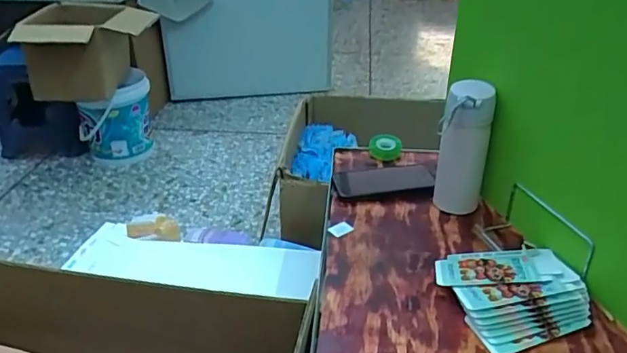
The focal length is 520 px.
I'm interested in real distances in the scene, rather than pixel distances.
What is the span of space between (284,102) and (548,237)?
1.993m

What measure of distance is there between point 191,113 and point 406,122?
1573 millimetres

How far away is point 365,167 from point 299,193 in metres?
0.185

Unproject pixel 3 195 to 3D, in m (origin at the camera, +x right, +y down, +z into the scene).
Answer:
(-1.223, 0.076, 2.060)

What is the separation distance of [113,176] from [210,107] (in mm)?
706

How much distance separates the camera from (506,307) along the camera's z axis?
23.51 inches

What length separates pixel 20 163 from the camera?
228.9cm

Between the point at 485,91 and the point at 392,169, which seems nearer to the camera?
the point at 485,91

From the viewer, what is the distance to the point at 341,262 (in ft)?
2.318

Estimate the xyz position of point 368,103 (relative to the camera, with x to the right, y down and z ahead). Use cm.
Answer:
(14.5, -19.1, 136.6)

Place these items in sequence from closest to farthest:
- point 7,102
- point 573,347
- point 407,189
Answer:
point 573,347 < point 407,189 < point 7,102

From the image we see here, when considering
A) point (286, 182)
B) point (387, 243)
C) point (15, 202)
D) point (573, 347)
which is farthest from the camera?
point (15, 202)

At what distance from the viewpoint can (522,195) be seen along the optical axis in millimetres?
722

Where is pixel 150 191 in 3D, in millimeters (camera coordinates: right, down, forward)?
(-631, 59, 2016)

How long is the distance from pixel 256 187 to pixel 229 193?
10.7cm

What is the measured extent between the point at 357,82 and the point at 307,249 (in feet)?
6.260

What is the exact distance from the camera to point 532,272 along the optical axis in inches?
24.90

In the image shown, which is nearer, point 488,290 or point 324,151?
point 488,290

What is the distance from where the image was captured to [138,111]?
2.209 metres

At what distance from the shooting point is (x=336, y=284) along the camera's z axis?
675mm

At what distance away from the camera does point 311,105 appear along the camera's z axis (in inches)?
56.65

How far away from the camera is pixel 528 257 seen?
66.6 cm

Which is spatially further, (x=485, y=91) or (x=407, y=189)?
(x=407, y=189)
